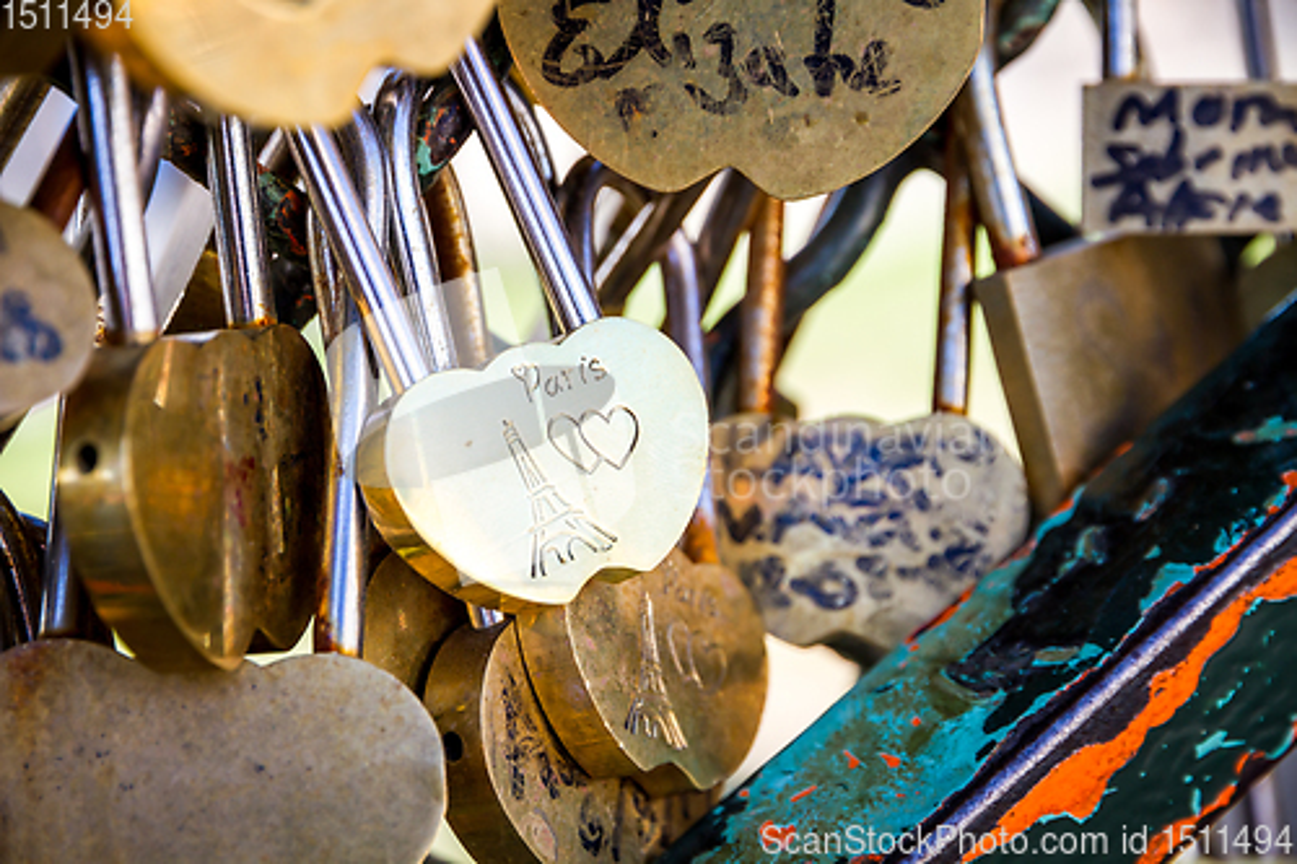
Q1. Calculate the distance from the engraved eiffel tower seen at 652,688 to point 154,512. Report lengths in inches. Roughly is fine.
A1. 3 in

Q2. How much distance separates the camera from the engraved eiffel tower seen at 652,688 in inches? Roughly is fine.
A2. 9 in

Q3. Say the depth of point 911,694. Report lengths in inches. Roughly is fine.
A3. 10 in

